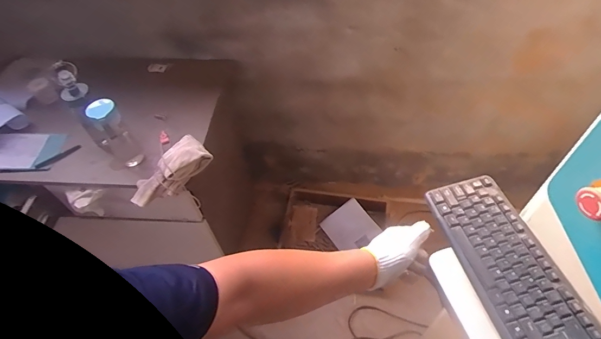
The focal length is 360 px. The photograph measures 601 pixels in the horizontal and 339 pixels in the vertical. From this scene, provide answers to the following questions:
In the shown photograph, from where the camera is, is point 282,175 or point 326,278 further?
point 282,175

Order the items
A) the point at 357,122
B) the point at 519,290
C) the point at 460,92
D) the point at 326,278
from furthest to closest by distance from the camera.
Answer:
the point at 357,122 → the point at 460,92 → the point at 519,290 → the point at 326,278

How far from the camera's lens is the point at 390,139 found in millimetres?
1587

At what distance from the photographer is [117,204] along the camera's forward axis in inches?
41.08

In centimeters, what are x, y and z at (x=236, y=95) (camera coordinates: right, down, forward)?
(-25.1, -28.9, 140.8)

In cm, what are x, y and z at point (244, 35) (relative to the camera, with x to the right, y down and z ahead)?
(-19.4, -46.4, 124.9)

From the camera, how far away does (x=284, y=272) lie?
1.431 feet

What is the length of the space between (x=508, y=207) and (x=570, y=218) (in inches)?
5.46

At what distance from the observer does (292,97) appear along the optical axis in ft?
4.717

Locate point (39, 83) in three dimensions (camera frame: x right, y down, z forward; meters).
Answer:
(-0.806, -0.264, 1.117)

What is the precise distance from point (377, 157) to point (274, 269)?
50.90 inches

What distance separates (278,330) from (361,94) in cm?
99.4

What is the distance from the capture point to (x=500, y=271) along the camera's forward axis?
550 mm

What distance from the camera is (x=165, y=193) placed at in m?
0.946

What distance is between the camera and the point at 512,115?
1405mm

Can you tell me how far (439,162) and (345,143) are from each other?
42.4 cm

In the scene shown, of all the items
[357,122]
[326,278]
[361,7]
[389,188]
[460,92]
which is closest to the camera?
[326,278]

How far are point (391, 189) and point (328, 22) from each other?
33.70 inches

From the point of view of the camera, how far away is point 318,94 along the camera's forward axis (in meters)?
1.437

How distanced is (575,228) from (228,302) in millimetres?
453

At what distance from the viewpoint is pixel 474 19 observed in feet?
3.791

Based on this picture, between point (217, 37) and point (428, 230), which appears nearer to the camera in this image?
point (428, 230)

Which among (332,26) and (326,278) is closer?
(326,278)
